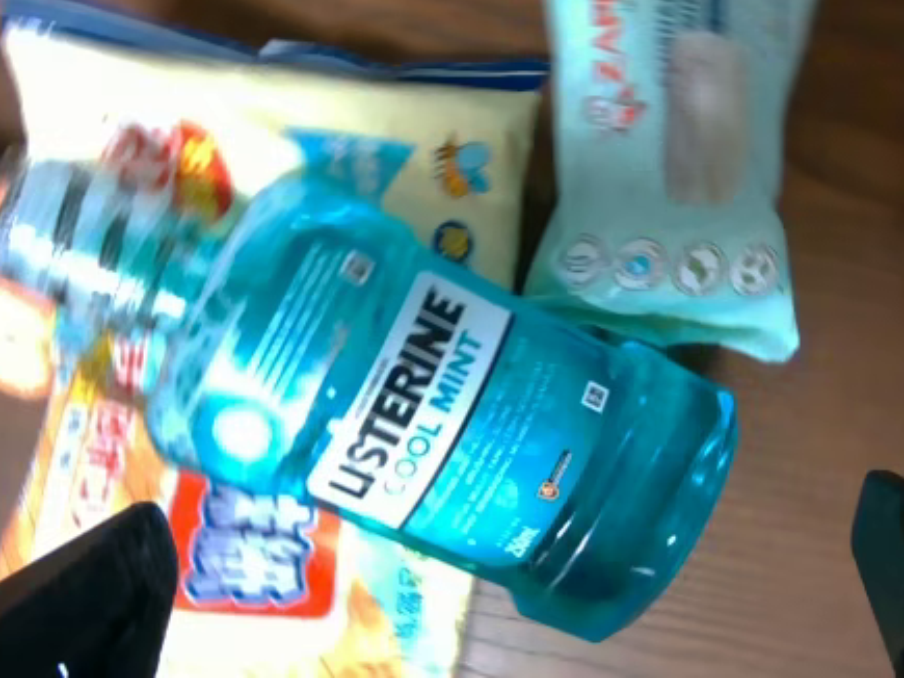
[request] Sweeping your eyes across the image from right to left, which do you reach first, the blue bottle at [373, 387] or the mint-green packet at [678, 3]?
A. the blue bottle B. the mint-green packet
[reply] B
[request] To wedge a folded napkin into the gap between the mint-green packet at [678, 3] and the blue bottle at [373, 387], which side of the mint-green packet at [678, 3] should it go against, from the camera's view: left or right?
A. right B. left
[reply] B
